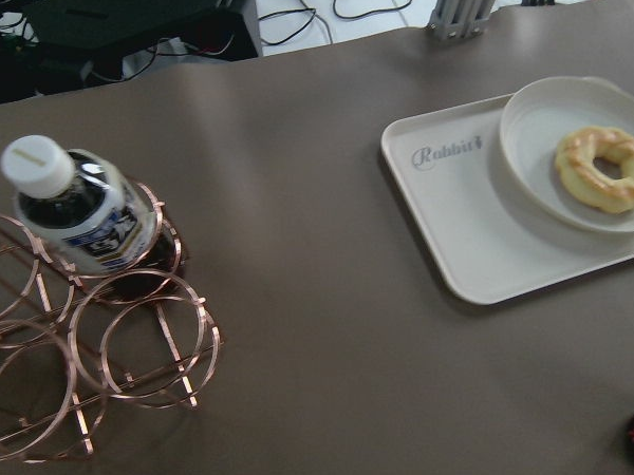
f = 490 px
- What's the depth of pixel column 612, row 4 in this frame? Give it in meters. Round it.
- Roughly 0.81m
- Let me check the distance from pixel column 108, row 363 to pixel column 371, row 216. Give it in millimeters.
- Roughly 293mm
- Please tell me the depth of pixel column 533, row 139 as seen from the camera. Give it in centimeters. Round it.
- Roughly 60cm
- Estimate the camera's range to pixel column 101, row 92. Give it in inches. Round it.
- Roughly 23in
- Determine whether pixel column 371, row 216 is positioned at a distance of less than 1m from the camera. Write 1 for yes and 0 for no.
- 1
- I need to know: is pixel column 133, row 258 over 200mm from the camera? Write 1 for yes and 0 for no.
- 1
